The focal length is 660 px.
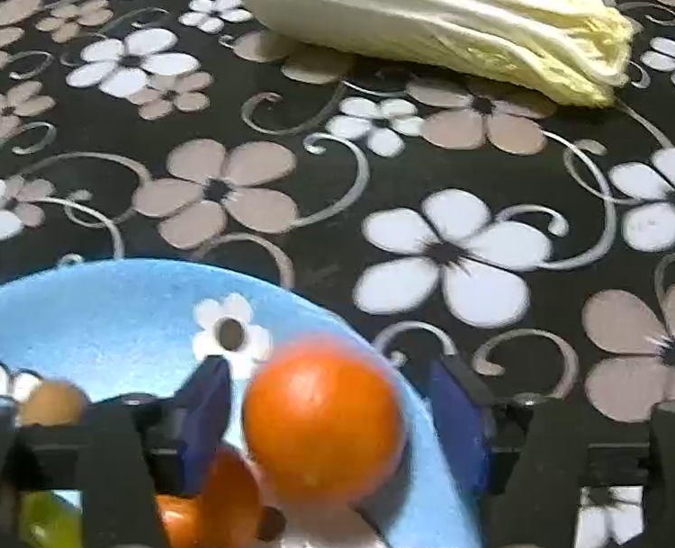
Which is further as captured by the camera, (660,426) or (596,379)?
(596,379)

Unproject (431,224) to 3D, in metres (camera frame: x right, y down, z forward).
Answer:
(0.038, -0.020, 0.268)

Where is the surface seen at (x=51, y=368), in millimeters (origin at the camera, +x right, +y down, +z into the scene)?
(-98, 34, 216)

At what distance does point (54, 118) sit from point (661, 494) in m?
0.340

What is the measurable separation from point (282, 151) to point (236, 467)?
0.174 meters

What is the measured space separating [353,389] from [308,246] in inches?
5.26

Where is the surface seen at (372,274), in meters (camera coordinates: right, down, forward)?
(0.013, 0.000, 0.253)

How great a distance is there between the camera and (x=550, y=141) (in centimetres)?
29.6

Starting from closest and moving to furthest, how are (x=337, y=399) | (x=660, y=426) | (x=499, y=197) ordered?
(x=660, y=426) < (x=337, y=399) < (x=499, y=197)

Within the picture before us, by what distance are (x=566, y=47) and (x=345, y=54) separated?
122 mm

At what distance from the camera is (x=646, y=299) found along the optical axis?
0.236 meters

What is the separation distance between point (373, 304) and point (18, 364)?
12.9cm

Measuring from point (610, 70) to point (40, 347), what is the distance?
0.891 feet

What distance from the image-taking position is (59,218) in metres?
0.282

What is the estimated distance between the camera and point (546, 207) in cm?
27.0

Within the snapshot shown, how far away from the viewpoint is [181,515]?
14.1 centimetres

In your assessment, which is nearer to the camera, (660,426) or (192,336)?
(660,426)

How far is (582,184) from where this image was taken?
0.911ft

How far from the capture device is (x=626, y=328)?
22.9 cm

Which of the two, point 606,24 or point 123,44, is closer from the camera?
point 606,24

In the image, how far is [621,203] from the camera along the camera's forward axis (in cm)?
26.8

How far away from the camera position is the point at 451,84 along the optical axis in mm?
328

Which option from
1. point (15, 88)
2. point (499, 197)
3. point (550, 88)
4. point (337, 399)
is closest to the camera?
point (337, 399)
